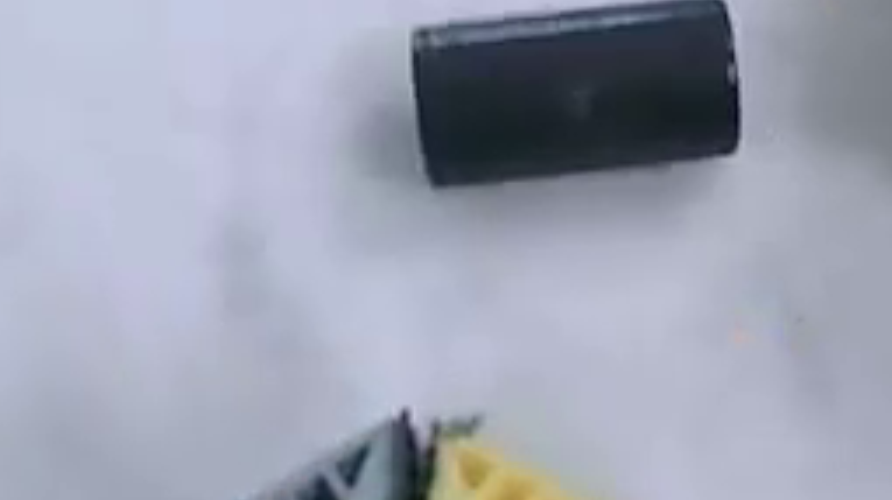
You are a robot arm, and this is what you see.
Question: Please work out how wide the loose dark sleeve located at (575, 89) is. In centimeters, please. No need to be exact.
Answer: 2 cm

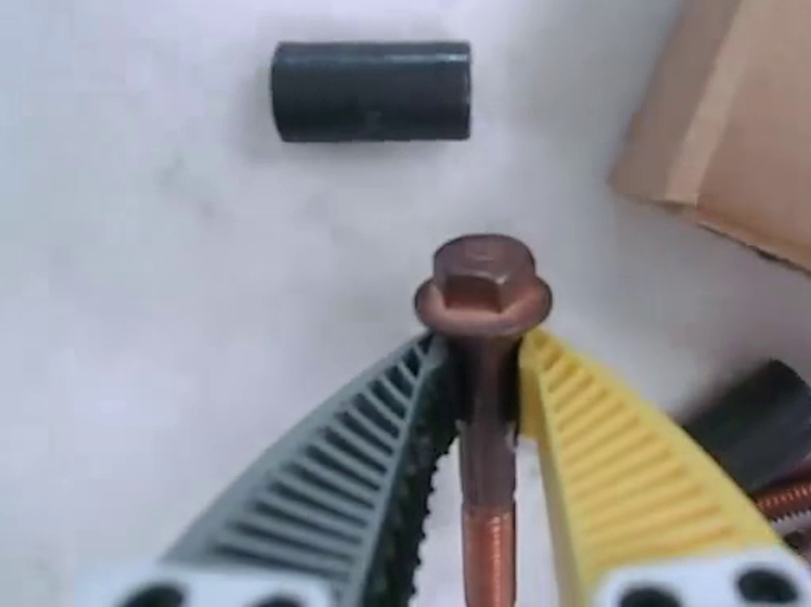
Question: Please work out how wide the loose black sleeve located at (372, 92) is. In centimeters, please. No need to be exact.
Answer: 2 cm

